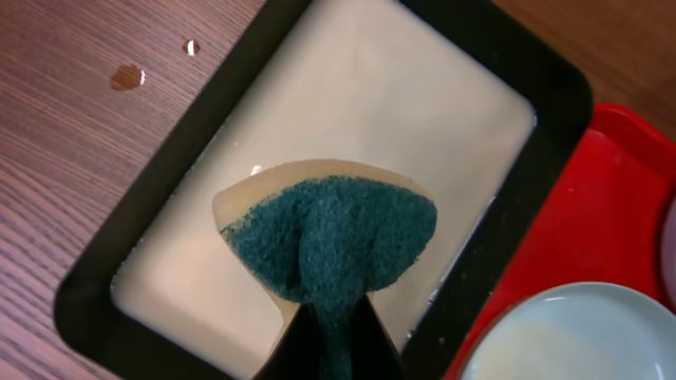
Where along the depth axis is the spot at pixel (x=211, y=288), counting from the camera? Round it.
around 20 centimetres
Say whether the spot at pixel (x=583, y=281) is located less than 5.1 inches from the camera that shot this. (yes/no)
no
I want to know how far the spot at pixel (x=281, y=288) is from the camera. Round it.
around 8 centimetres
